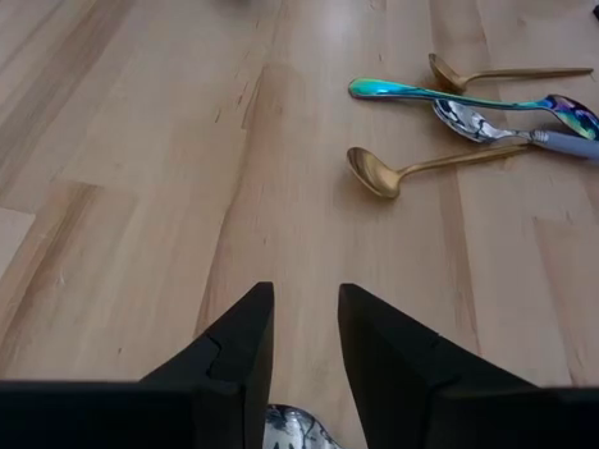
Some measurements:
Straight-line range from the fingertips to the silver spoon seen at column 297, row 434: 3.2 in.
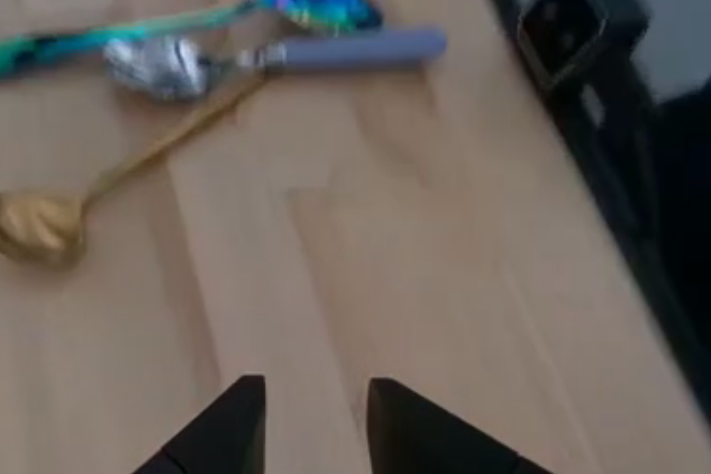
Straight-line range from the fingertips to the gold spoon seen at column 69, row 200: 7.1 in.
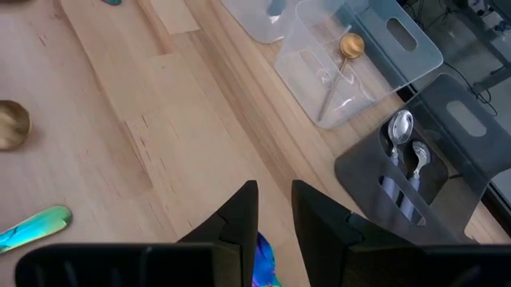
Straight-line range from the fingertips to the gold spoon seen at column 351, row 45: 14.0 in.
